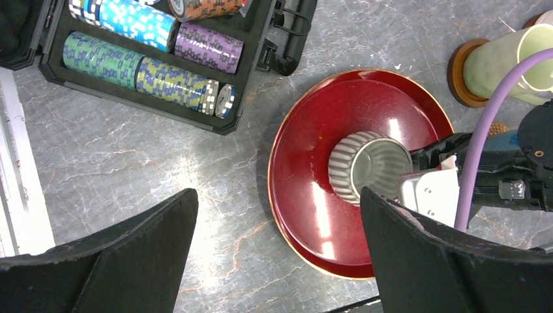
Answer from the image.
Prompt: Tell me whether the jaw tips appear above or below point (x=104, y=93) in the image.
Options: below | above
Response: below

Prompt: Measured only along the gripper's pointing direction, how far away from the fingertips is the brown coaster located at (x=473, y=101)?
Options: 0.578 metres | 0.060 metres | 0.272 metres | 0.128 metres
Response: 0.272 metres

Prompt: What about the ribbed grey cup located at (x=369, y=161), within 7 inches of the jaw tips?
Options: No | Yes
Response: No

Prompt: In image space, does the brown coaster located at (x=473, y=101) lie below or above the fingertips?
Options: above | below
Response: above

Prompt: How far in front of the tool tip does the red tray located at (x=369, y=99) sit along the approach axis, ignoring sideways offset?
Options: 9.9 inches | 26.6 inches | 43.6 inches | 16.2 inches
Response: 9.9 inches

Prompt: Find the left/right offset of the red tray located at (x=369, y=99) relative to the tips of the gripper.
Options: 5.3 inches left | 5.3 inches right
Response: 5.3 inches right

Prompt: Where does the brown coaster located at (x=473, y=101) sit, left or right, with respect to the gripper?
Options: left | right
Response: right

